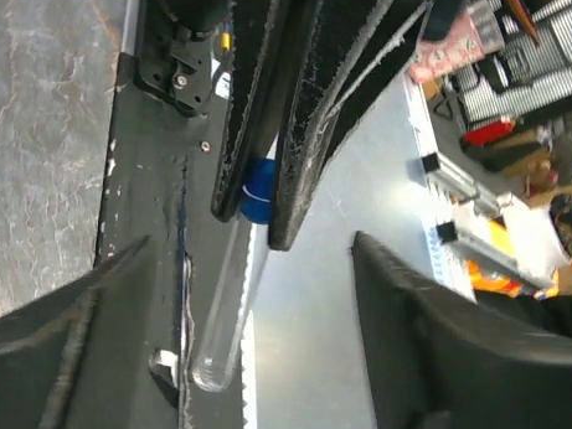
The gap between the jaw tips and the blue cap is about 3 centimeters.
